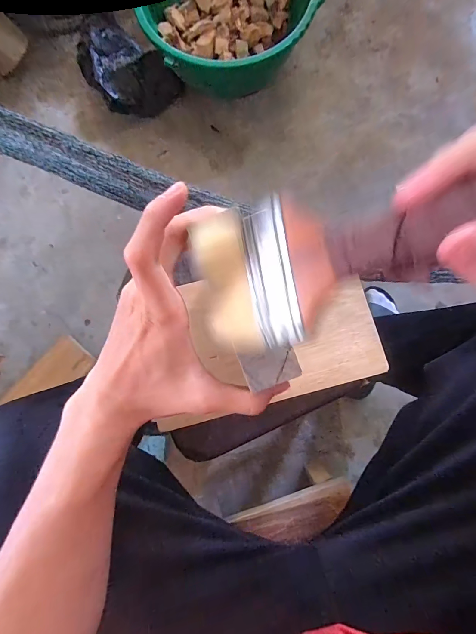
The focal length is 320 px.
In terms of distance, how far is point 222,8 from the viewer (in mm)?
905

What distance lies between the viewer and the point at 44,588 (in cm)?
22.1

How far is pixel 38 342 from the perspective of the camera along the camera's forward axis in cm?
86.7

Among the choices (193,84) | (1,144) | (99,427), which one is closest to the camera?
(99,427)

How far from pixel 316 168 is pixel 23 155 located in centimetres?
70.8

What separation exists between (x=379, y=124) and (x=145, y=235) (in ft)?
3.630

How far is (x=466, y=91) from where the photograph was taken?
3.167 ft

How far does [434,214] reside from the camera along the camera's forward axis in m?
0.127

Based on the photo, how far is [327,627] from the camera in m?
0.308

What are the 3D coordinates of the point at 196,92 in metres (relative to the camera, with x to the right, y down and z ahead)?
(-0.126, -0.690, 0.989)

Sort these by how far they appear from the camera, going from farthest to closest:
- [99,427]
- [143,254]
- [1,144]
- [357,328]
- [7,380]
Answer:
[7,380] > [1,144] > [357,328] > [99,427] > [143,254]

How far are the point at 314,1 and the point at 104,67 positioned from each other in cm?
59.0

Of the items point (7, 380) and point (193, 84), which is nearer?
point (7, 380)

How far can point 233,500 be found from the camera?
0.764 metres

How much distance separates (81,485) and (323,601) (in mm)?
284

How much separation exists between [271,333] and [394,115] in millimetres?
1131

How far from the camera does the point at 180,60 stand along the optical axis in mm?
805

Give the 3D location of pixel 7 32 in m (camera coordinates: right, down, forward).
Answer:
(-0.626, -0.773, 0.877)

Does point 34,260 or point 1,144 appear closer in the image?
point 1,144

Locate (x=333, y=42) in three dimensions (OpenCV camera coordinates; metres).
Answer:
(0.298, -0.857, 1.008)

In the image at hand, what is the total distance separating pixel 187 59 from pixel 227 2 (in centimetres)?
27.4

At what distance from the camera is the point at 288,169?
3.048 ft

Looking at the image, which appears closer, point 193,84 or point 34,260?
point 34,260
